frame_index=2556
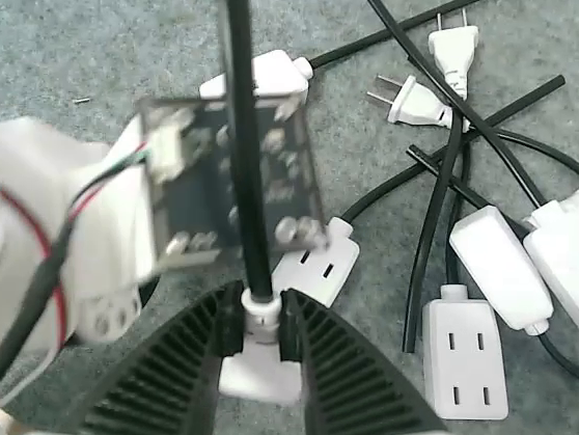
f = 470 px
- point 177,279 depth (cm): 23.1
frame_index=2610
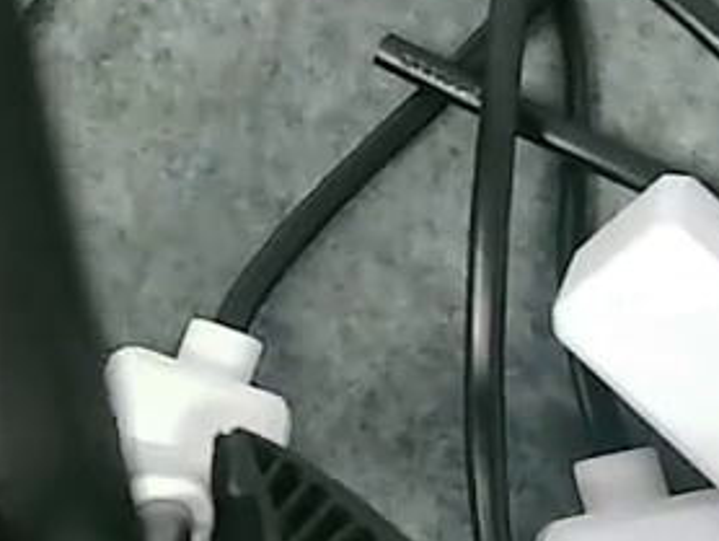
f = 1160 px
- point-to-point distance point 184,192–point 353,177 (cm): 2.8
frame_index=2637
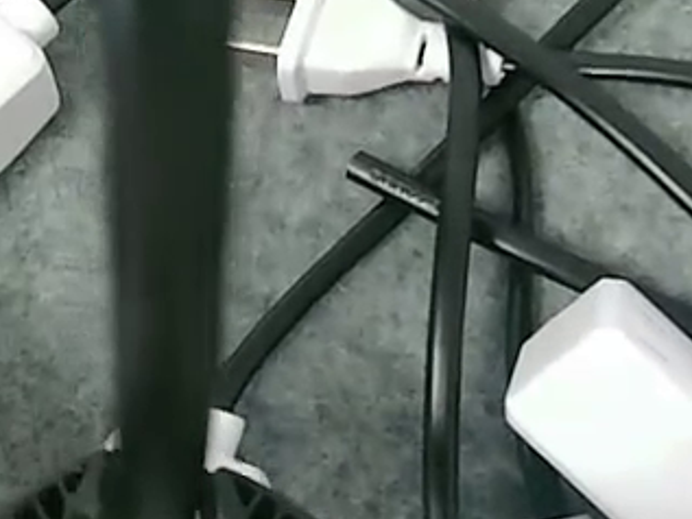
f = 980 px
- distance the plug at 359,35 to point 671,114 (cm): 5.7
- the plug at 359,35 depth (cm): 17.8
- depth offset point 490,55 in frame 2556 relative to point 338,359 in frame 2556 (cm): 14.7
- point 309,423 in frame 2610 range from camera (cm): 17.9
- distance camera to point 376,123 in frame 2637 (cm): 18.6
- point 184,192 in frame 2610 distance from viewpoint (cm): 18.7
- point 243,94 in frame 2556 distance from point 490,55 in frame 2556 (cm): 20.6
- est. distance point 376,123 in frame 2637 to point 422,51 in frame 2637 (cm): 1.6
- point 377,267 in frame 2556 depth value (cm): 22.5
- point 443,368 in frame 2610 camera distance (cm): 17.9
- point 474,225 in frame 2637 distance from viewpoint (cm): 17.0
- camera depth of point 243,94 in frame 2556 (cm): 8.8
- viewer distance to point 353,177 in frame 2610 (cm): 18.1
